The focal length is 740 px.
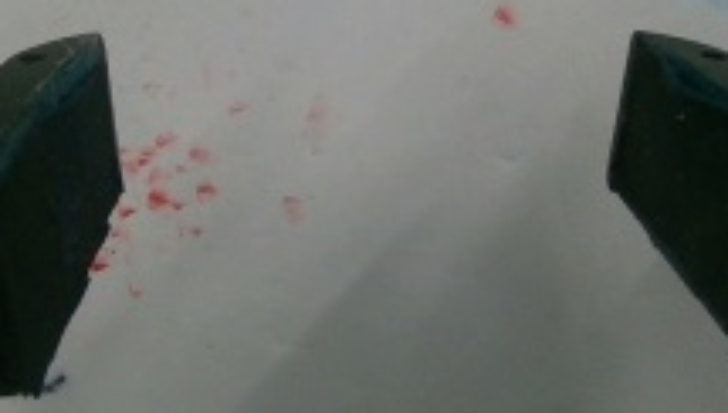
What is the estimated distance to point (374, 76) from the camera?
144 mm

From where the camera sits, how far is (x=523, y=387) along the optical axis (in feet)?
0.39

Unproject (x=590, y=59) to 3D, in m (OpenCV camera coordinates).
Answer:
(0.041, -0.027, 0.134)

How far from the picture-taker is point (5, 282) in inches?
3.01

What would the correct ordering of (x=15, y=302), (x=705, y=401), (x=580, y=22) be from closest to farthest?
(x=15, y=302) < (x=705, y=401) < (x=580, y=22)

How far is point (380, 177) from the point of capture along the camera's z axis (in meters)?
0.14

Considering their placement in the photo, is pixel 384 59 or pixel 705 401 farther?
pixel 384 59

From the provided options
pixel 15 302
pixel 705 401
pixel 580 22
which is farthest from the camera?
pixel 580 22

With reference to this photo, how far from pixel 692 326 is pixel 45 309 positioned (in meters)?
0.09

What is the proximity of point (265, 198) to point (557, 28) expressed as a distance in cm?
6.4

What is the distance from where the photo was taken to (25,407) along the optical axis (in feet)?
0.45

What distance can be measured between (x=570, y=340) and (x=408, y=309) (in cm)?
2.6

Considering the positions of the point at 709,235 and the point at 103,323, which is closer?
the point at 709,235

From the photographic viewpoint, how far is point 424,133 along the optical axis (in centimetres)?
13.7

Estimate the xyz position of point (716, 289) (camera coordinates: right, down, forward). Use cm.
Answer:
(4.1, 0.9, 8.9)

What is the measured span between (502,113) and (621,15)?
29 millimetres

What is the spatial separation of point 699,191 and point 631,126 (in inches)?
0.57

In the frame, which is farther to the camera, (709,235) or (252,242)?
(252,242)

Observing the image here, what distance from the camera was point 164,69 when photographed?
15.8cm

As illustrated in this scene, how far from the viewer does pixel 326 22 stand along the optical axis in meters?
0.15

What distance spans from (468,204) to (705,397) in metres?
0.05

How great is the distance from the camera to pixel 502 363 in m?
0.12

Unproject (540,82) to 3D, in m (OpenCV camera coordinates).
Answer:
(0.032, -0.023, 0.135)
